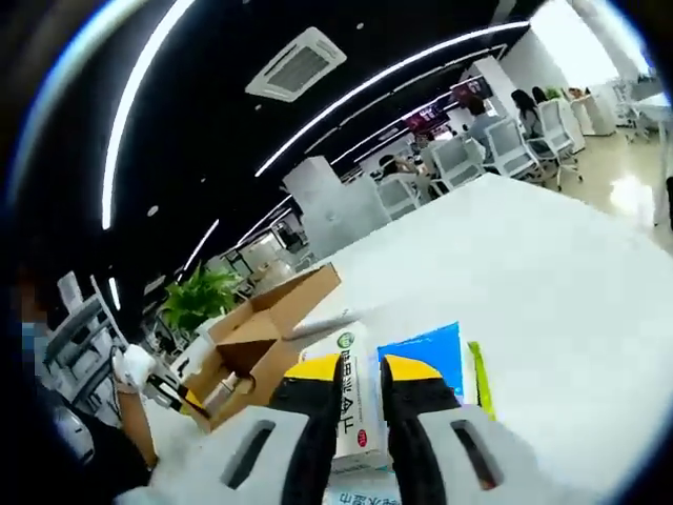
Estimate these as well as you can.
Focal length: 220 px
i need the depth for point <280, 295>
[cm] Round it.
approximately 49 centimeters
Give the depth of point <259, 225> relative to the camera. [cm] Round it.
approximately 457 centimeters
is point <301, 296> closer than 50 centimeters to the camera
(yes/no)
yes
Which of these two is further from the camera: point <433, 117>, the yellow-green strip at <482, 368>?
point <433, 117>
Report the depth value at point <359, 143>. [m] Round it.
approximately 4.23 meters
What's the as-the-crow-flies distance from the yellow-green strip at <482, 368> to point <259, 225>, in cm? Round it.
approximately 497 centimeters
